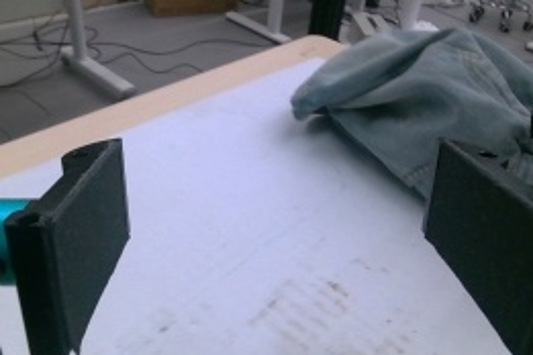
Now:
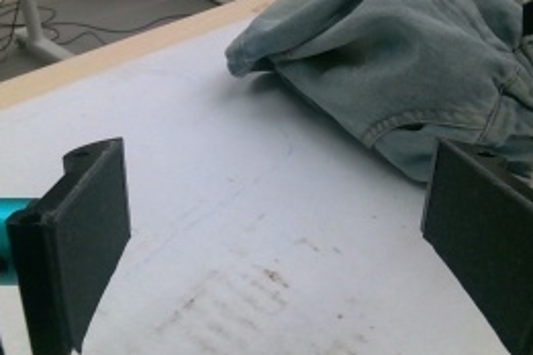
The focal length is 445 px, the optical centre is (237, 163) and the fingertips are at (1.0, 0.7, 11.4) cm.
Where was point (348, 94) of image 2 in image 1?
[394, 142]
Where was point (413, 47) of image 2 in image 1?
[451, 110]
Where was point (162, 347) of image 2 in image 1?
[254, 335]
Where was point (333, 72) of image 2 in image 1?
[381, 122]
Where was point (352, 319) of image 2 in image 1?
[398, 323]
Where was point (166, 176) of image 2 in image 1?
[243, 202]
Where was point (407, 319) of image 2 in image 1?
[442, 326]
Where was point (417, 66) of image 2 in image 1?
[454, 126]
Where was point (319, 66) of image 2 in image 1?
[368, 114]
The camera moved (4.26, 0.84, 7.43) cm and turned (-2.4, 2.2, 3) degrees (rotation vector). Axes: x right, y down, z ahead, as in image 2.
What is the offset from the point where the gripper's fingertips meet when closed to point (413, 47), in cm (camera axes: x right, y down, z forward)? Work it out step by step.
Same point in image 1: (451, 110)
Lens distortion: small
Without the rotation = (451, 110) rotated by (2.4, -2.2, -3) degrees = (428, 81)
Parallax in y = 81 - 47 = 34 px
Pixels from centre = 81 - 163 = -82 px
Depth = (focal length × move down - pixels from centre × move ahead) / parallax = (445 × 0.84 - (-82) × 7.43) / 34 = (373.8 - (-609.26)) / 34 = 983.06 / 34 = 28.9 cm
Right of the camera = (x - centre x) × depth / focal length = (413 - 237) × 28.9 / 445 = 11.4 cm
Down from the camera = (y - centre y) × depth / focal length = (47 - 163) × 28.9 / 445 = -7.5 cm
From the fingertips = (right, down, depth) - fingertips = (11.4, -7.5, 28.9) - (1.0, 0.7, 11.4) = (10.4, -8.2, 17.5) cm
Between the fingers? no
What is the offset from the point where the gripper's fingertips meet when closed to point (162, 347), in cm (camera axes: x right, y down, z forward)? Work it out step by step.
Same point in image 1: (254, 335)
Lens distortion: small
Without the rotation = (254, 335) rotated by (2.4, -2.2, -3) degrees = (245, 313)
Parallax in x = 245 - 162 = 83 px
Pixels from centre = 245 - 237 = 8 px
Depth = (focal length × move right - pixels from centre × move ahead) / parallax = (445 × 4.26 - 8 × 7.43) / 83 = (1895.7 - 59.44) / 83 = 1836.26 / 83 = 22.1 cm
Right of the camera = (x - centre x) × depth / focal length = (162 - 237) × 22.1 / 445 = -3.7 cm
Down from the camera = (y - centre y) × depth / focal length = (347 - 163) × 22.1 / 445 = 9.1 cm
From the fingertips = (right, down, depth) - fingertips = (-3.7, 9.1, 22.1) - (1.0, 0.7, 11.4) = (-4.7, 8.4, 10.7) cm
Between the fingers? no
